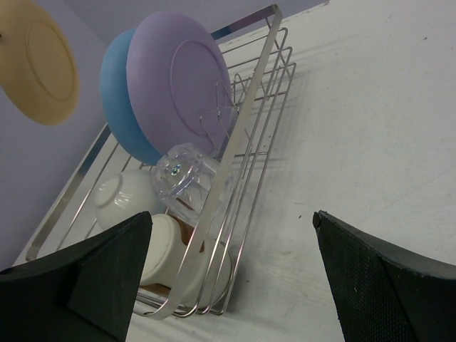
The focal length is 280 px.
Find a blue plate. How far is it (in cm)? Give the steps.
Position in the image: (121, 119)
Edge pixels: (113, 41), (138, 159)
Span in pixels = sqrt((138 - 113)^2 + (159 - 41)^2) = 121 px
Actual span: about 15.1 cm
Depth = focal length * actual span / span in pixels = 280 * 15.1 / 121 = 34.9 cm
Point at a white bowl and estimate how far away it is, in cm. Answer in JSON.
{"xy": [125, 195], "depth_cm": 38.0}
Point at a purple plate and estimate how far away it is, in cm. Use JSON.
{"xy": [176, 65], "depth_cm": 32.6}
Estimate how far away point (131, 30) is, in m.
0.355
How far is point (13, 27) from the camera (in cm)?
37.3
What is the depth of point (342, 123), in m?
0.347
